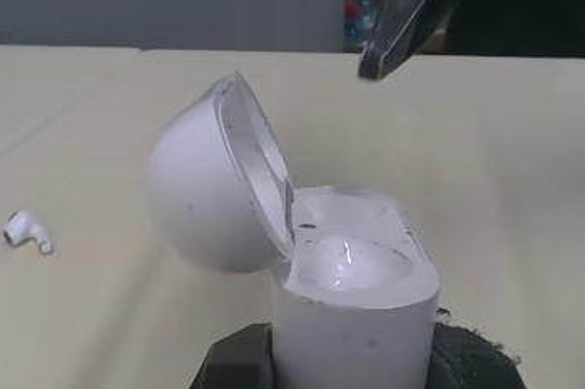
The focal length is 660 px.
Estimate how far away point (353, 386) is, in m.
0.077
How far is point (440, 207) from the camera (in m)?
0.324
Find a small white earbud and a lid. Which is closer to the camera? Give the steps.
Small white earbud: at (24, 227), depth ≈ 30.6 cm
Lid: at (219, 189), depth ≈ 7.2 cm
Compare the depths: 7.2 < 30.6
Closer to the camera: lid
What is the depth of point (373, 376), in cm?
7.7
